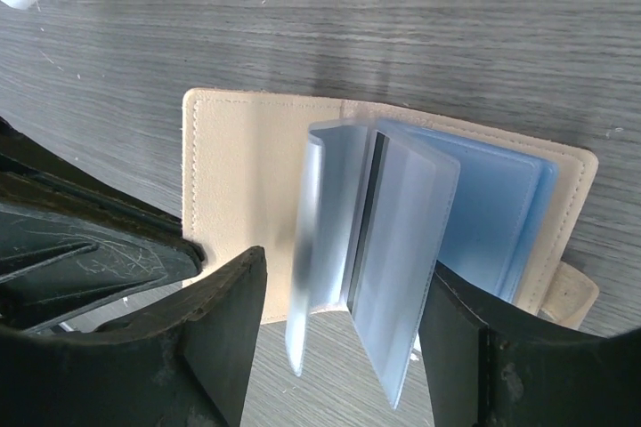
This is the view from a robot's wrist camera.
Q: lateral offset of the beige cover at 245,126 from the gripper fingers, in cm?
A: I'd say 3.1 cm to the left.
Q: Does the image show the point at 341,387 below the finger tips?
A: Yes.
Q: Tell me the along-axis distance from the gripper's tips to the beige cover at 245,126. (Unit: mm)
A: That'd be 25 mm.
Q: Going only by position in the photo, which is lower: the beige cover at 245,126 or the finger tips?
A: In the photo, the finger tips appear lower than the beige cover at 245,126.
